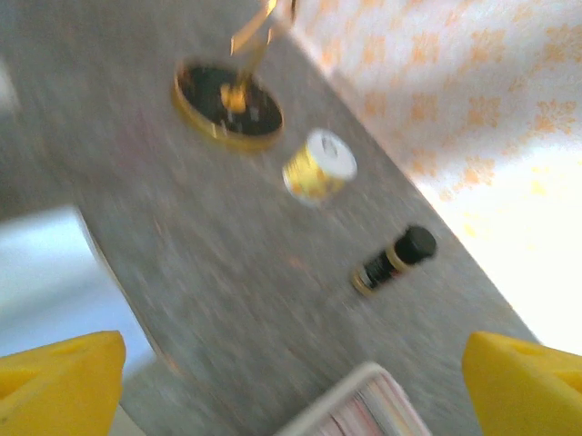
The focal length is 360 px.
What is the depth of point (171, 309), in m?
0.302
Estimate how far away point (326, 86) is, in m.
0.684
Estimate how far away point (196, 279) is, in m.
0.329
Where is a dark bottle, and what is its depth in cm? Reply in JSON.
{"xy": [415, 245], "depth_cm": 36.1}
